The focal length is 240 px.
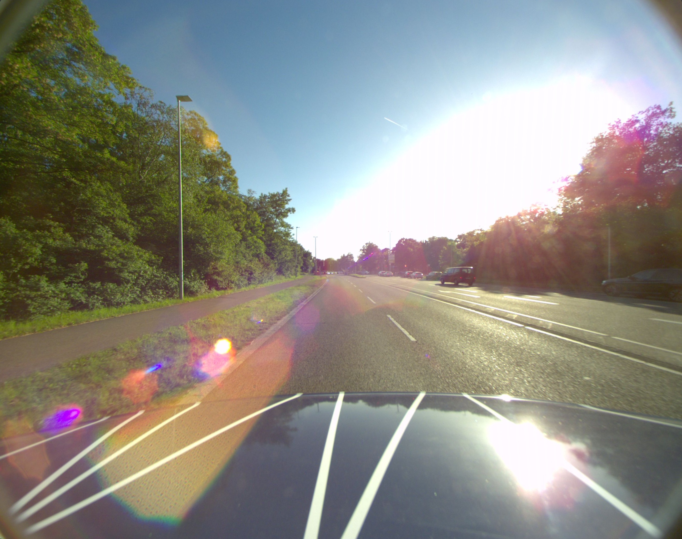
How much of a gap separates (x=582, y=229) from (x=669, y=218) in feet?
18.1

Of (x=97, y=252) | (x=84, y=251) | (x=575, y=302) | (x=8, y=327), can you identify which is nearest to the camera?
(x=8, y=327)

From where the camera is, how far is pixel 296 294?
17052 millimetres

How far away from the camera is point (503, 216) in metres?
47.6

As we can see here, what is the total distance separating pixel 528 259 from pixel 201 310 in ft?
122

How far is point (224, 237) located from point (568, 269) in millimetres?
34097

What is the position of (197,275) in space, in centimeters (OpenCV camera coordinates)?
(-859, 17, 1422)

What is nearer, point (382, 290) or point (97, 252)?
point (97, 252)

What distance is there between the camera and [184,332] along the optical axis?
703 cm

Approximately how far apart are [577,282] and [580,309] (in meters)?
22.5

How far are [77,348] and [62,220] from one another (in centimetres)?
733

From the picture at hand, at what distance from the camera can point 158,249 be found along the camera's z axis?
14.0 m

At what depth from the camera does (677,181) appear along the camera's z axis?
19.1m

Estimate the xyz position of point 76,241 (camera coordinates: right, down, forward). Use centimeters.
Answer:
(-1050, -119, 944)

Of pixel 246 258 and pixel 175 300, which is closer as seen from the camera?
pixel 175 300

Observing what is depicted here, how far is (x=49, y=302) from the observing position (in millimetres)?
7298

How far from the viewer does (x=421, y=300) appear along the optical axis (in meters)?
12.8

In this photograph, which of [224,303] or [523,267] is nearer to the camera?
[224,303]

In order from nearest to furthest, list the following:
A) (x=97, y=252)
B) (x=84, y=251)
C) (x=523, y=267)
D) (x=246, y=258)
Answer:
(x=84, y=251)
(x=97, y=252)
(x=246, y=258)
(x=523, y=267)

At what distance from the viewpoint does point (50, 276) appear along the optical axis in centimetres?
756

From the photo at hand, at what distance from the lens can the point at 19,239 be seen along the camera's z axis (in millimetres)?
7259

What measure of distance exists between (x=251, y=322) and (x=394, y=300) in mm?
7554

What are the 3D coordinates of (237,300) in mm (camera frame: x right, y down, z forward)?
(-6174, 1670, 14146)
